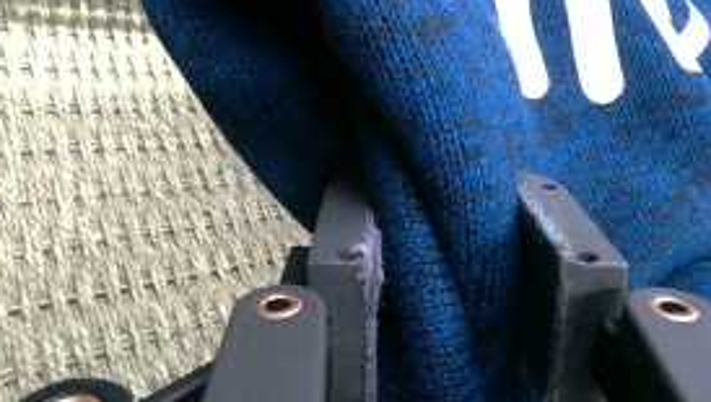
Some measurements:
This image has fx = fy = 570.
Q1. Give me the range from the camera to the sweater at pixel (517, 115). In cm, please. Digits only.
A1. 9.8

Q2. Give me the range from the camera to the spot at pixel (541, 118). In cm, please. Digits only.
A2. 12.6

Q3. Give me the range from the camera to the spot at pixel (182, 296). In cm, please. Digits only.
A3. 27.2

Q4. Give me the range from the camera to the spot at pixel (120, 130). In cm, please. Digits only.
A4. 30.2

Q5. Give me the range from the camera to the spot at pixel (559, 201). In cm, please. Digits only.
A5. 8.8

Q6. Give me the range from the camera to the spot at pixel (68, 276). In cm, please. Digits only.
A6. 25.3

